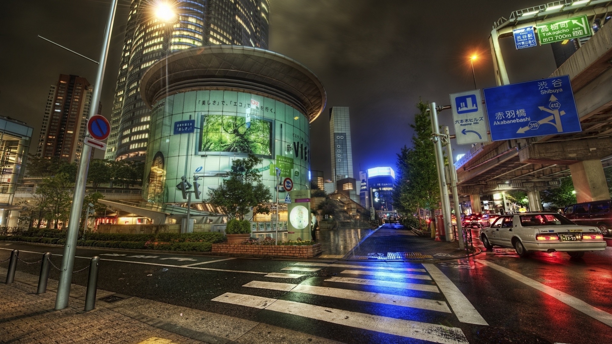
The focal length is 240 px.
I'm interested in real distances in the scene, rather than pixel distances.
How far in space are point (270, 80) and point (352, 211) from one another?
4173 centimetres

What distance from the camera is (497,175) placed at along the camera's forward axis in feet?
137

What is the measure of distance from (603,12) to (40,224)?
206 feet

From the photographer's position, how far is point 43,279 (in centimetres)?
602

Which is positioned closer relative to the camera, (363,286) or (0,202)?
(363,286)

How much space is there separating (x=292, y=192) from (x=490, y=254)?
9959 mm

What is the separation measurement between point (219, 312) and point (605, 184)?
34014mm

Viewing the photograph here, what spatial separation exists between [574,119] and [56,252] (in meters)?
31.3

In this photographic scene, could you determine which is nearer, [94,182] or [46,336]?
[46,336]

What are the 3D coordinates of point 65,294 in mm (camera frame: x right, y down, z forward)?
(-4845, 2472, 4875)

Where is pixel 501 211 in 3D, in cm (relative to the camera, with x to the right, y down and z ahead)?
(4148, 827, 5131)

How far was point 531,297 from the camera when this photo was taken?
4957mm

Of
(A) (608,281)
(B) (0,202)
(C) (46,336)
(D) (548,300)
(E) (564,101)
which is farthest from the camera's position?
(B) (0,202)

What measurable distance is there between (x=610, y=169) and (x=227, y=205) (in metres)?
73.4

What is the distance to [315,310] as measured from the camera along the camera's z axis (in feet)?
14.9

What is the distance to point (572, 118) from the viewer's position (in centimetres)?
1342

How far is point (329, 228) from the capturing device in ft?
133

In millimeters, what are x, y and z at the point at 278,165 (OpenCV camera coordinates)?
(-4931, -1212, 42844)

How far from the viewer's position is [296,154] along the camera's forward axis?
153 ft

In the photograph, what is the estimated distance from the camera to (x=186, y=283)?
22.8ft

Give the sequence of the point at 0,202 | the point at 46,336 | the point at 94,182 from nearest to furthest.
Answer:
the point at 46,336
the point at 0,202
the point at 94,182

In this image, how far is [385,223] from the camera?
76.2 meters

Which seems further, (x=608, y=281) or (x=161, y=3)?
(x=161, y=3)
